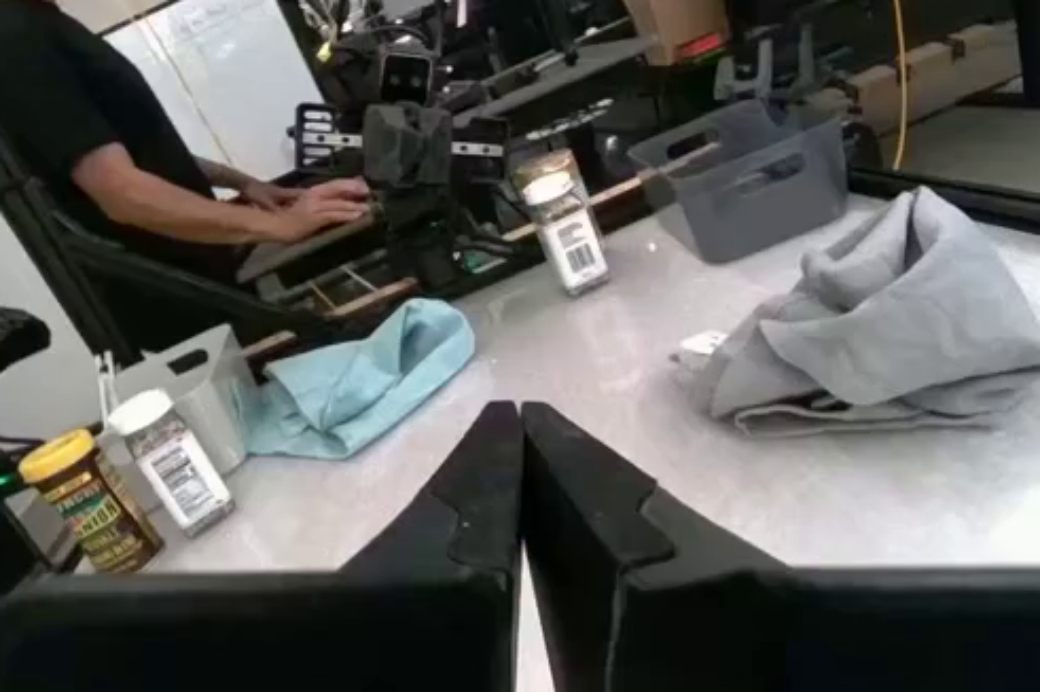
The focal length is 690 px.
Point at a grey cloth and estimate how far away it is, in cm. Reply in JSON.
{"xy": [901, 343], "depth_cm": 29.8}
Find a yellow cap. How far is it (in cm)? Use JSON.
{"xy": [68, 449], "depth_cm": 46.9}
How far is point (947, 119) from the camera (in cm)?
289.8
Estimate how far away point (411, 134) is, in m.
0.547
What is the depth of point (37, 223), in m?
0.683
